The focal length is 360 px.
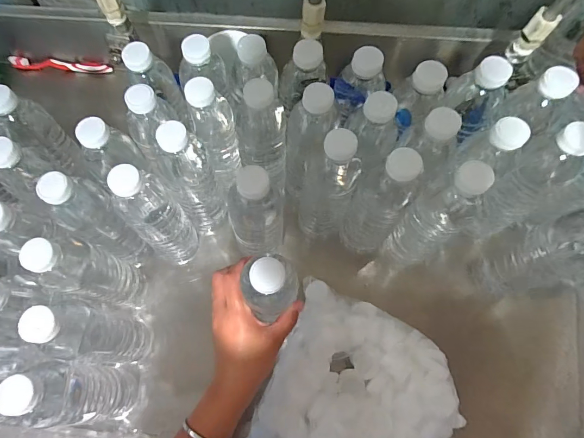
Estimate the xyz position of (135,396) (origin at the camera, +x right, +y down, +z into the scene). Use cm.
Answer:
(-20.7, 23.5, 45.3)

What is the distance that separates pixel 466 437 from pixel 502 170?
341mm

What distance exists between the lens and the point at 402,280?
1.708 feet

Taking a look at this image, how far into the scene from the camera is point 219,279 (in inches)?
15.12

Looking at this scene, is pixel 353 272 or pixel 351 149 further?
pixel 353 272

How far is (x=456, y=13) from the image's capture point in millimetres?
613

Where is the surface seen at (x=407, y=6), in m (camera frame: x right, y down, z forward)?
(0.174, -0.325, 0.597)

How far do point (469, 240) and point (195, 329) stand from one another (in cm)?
40.9

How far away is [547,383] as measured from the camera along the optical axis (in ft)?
1.575

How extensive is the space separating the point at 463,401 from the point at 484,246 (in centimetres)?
21.0

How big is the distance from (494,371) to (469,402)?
0.169 feet

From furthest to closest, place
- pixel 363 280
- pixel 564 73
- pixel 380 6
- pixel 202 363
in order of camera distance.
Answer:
pixel 380 6 → pixel 363 280 → pixel 202 363 → pixel 564 73

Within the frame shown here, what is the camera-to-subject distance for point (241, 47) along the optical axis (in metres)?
0.398

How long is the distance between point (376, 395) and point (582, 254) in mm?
253

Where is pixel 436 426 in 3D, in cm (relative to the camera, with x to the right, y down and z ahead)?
(15.0, 22.0, 39.2)

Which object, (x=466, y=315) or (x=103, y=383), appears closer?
(x=103, y=383)

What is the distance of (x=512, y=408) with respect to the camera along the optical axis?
47.0 cm

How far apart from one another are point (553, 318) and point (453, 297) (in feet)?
0.405

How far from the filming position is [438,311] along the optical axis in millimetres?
509

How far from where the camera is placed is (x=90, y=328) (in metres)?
0.412

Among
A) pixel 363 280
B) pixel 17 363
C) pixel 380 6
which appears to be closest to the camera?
pixel 17 363

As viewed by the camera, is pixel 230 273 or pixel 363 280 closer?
pixel 230 273

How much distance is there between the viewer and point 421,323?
507 millimetres
